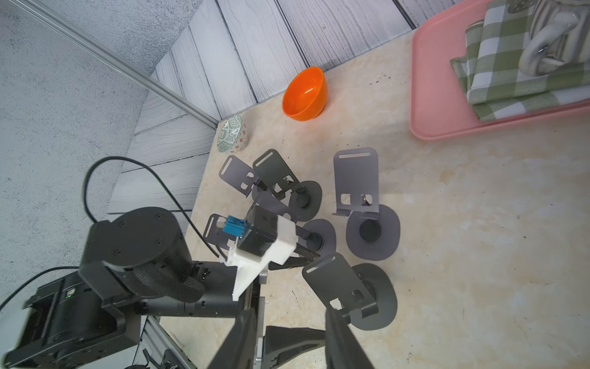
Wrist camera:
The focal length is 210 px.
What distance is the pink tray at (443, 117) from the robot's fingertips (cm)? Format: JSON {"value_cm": 34.6}
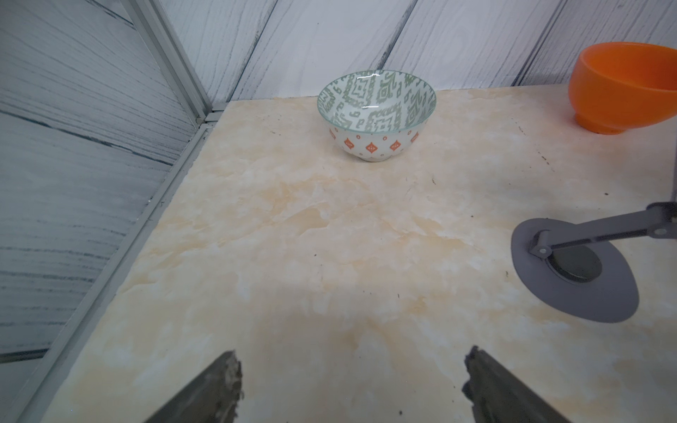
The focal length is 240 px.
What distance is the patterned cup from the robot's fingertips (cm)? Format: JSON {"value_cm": 28.3}
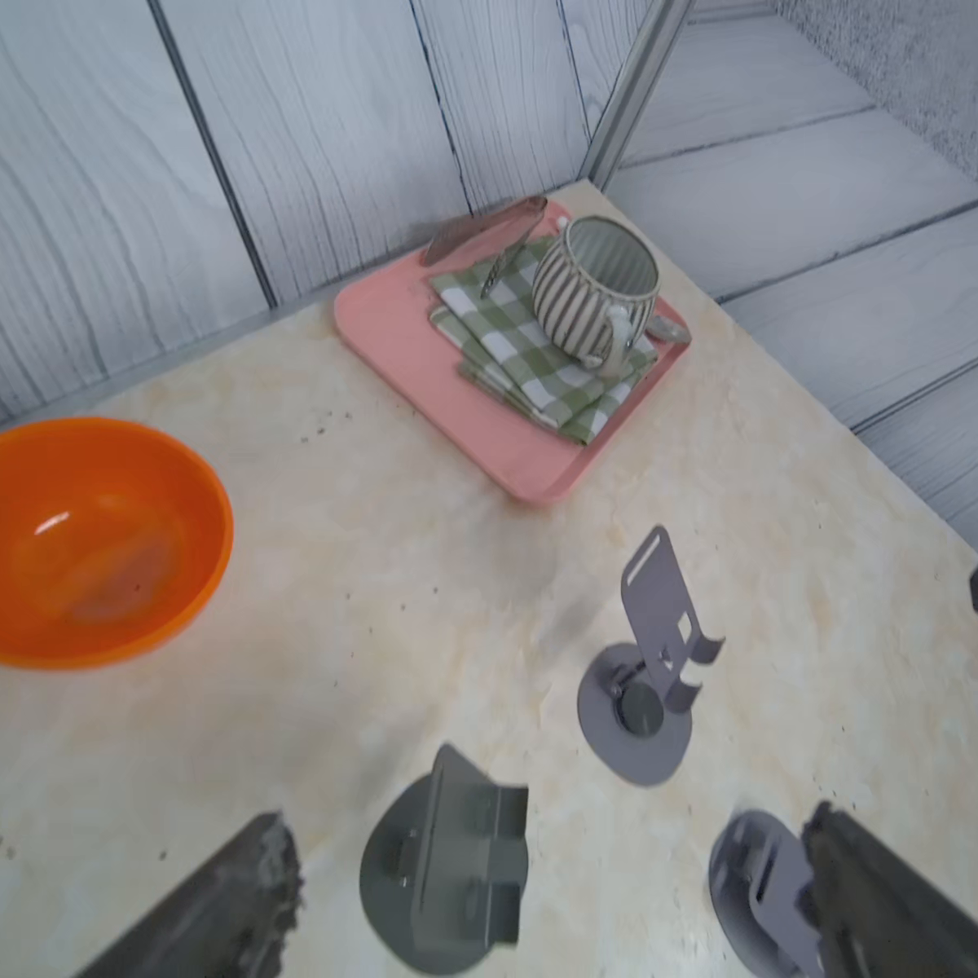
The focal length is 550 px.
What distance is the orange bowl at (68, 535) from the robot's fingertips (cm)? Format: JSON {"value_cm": 27.7}
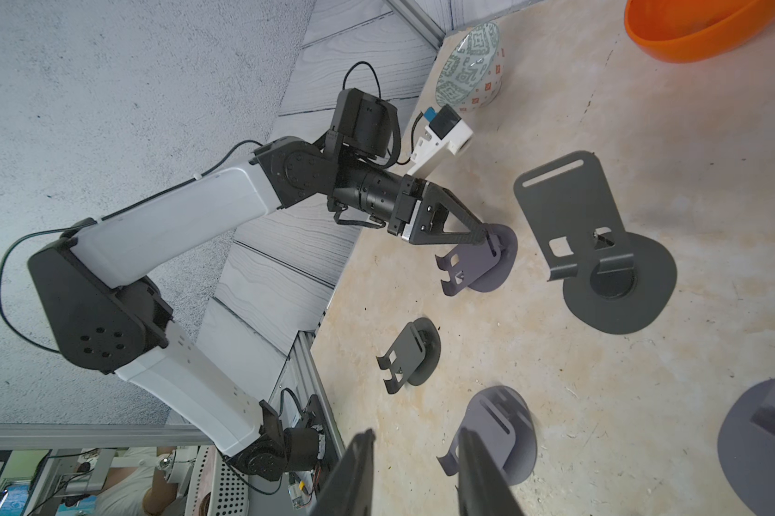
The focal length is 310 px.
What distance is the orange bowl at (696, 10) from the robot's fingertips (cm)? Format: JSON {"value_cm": 37.9}
